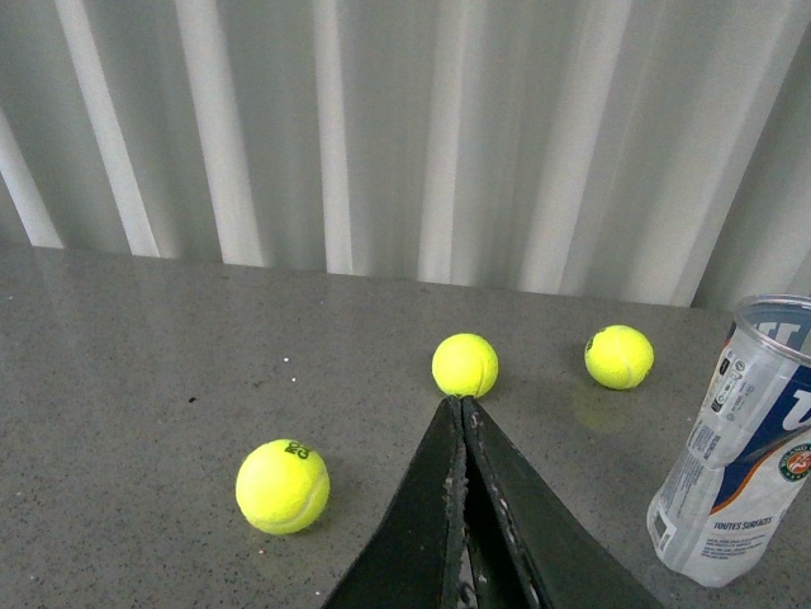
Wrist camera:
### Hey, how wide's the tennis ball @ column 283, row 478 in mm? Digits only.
66

